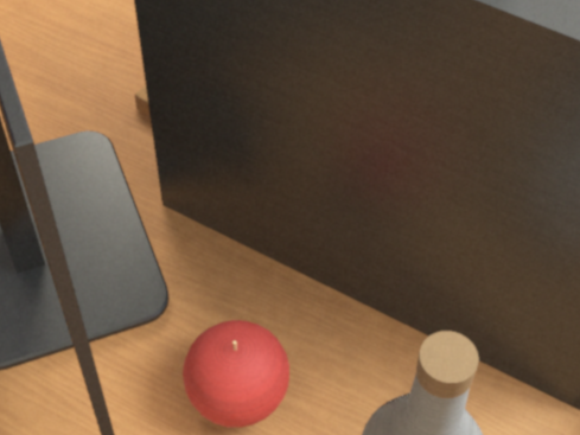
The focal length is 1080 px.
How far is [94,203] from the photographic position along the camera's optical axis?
0.97 metres

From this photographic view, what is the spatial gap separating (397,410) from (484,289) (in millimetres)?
225

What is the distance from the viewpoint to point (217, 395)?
79.9 cm

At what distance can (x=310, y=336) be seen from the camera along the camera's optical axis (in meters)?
0.90

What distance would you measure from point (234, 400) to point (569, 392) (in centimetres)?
26.8

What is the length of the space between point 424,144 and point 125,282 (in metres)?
0.32

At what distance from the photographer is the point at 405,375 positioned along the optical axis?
2.886ft

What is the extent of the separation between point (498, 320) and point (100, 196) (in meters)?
0.37

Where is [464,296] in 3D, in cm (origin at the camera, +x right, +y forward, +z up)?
(13.5, 83.2, -6.1)

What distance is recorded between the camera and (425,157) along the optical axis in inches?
28.97

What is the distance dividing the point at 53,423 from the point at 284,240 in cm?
23.8

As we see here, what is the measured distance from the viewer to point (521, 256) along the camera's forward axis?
0.76 metres

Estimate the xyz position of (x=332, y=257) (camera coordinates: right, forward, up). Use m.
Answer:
(0.035, 0.892, -0.033)

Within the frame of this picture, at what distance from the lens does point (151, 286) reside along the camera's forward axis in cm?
91.6

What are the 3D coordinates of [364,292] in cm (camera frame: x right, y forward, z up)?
(6.3, 90.4, -6.3)

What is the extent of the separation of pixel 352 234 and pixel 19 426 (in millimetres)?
302

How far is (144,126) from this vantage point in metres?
1.03

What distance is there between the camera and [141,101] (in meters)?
1.03
